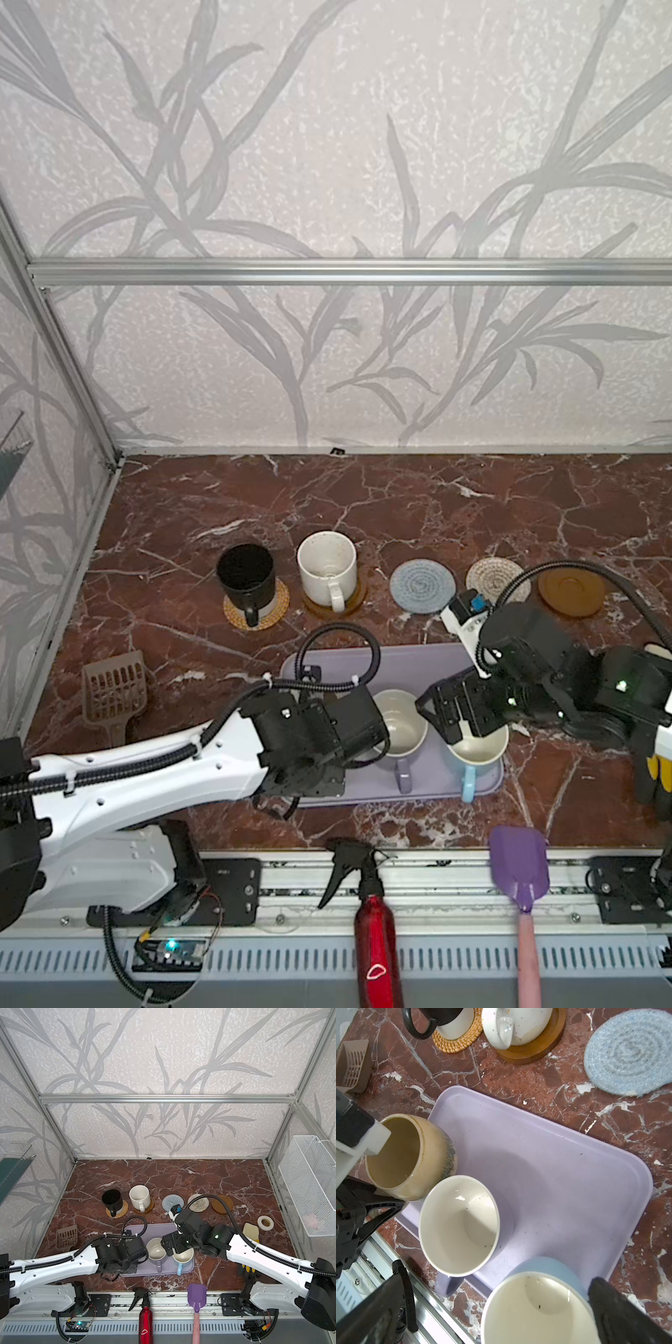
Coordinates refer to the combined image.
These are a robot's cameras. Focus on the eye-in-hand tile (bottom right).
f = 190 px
### Is the lavender cup at column 459, row 1225 less than 110 millimetres from the gripper's fingertips?
No

### Aligning with the light blue cup at column 539, row 1305. Lateral correction? Vertical correction?
56 millimetres right, 133 millimetres down

### can u tell if the lavender tray at column 551, row 1170 is left or right of gripper
Right

### Please estimate how far the lavender tray at column 551, row 1170 lies ahead of the gripper tips along its pointing axis.
158 millimetres

### After a 30 millimetres push forward along its pointing axis, is the end effector still shy of the light blue cup at column 539, row 1305?
Yes

